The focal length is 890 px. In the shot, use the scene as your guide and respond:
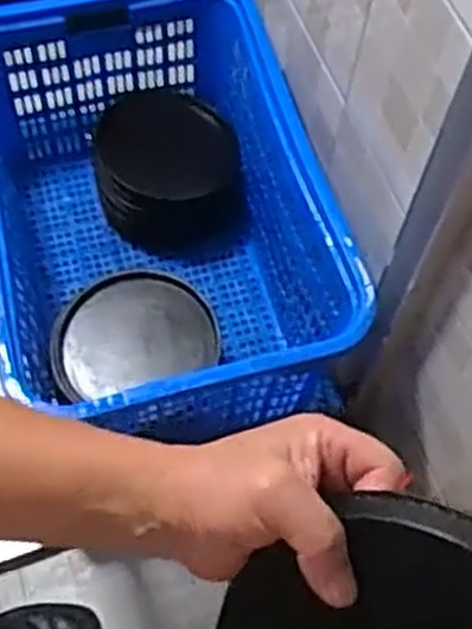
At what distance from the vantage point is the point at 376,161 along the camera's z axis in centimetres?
117.8

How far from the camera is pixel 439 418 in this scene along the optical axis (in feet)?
3.655

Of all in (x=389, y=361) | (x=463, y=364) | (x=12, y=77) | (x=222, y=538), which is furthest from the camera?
(x=12, y=77)

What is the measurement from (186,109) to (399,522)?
1.103 metres

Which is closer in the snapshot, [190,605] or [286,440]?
[286,440]

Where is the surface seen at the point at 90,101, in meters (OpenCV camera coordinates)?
(-0.239, -0.351, 1.446)

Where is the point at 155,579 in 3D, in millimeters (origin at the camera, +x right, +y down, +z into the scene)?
(-124, 407, 1409)

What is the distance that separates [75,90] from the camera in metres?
1.418

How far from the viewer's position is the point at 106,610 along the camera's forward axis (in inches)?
54.52

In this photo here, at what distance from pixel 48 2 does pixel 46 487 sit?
95.2 centimetres

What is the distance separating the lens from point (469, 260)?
3.199ft

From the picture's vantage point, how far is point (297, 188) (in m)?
1.240

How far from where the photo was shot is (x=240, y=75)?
52.68 inches

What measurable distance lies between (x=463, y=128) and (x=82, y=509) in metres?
0.534

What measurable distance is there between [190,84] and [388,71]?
478 millimetres

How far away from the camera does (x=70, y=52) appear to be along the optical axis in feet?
4.395

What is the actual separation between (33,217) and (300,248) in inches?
18.67

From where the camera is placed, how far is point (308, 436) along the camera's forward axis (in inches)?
17.98

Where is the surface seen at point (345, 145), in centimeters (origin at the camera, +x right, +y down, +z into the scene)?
(15.1, -23.4, 122.1)

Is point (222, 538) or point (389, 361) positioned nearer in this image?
point (222, 538)

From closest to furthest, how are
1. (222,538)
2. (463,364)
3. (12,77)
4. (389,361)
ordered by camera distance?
(222,538)
(463,364)
(389,361)
(12,77)

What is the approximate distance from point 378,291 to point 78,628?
68.2 centimetres

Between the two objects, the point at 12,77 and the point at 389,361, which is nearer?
the point at 389,361
